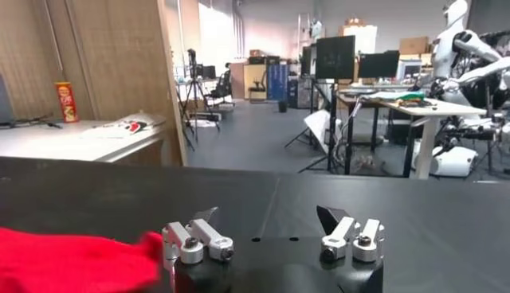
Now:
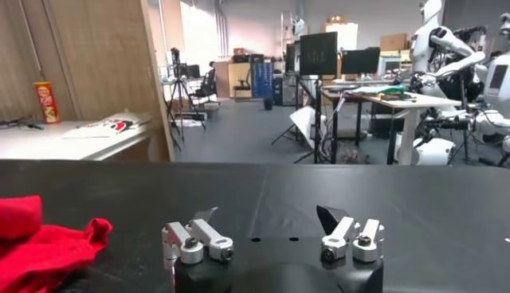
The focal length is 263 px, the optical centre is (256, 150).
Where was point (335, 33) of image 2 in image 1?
[352, 37]
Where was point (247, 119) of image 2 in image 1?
[261, 120]
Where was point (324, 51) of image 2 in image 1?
[341, 55]
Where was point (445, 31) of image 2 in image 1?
[470, 35]
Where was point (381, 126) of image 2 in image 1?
[398, 132]
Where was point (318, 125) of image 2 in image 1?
[332, 130]
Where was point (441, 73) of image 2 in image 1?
[465, 79]
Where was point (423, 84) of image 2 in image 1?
[445, 90]
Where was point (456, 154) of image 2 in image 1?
[479, 163]
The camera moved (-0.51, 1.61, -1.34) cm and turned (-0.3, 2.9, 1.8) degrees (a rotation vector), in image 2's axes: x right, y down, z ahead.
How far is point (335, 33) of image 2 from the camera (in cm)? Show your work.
Match in image 1: (352, 37)
Lens distortion: small
Corrected for the turn = (352, 37) rotated by (0.3, -2.9, -1.8) degrees = (334, 35)
Parallax in y = 35 - 33 = 2 px, too small to triangulate
Estimated depth: about 199.1 cm
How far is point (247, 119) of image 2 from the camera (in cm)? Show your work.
Match in image 1: (261, 120)
Lens distortion: small
Corrected for the turn = (261, 120) rotated by (0.3, -2.9, -1.8) degrees = (247, 119)
Parallax in x = 247 - 247 = 0 px, too small to triangulate
Estimated depth: about 520.2 cm
